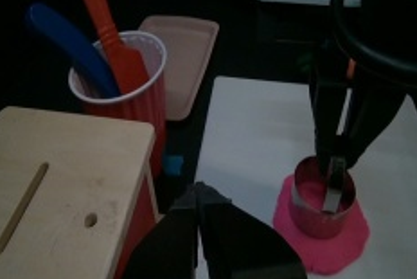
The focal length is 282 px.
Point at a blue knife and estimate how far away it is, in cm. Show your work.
Pixel: (60, 38)
Edges: (68, 56), (86, 37)
Size in pixels = sqrt((86 - 68)**2 + (56 - 37)**2) = 26 px
Real size ~ 2.6 cm
Distance = focal length * real size / size in pixels = 282 * 2.6 / 26 = 28.2 cm
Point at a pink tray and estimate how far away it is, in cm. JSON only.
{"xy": [185, 56], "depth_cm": 45.4}
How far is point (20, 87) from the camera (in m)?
0.455
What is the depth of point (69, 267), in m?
0.163
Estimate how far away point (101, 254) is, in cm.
16.6
